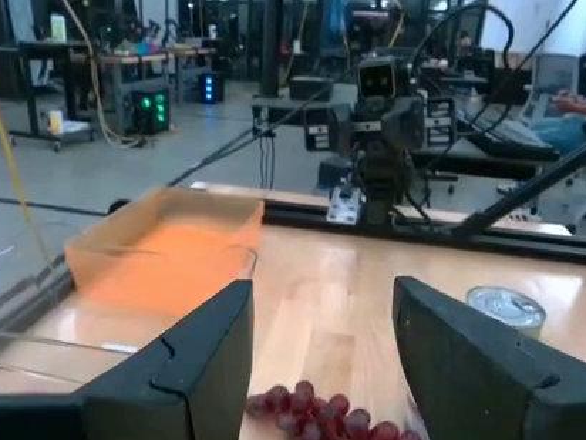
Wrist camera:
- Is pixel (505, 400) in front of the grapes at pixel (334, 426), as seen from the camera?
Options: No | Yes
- Yes
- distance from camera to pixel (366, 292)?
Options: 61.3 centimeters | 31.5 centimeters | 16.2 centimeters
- 61.3 centimeters
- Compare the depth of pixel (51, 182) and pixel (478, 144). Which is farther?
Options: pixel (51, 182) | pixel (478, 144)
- pixel (51, 182)
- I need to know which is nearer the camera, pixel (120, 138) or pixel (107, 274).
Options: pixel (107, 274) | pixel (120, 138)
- pixel (107, 274)
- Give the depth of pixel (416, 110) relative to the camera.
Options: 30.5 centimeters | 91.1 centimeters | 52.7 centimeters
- 52.7 centimeters
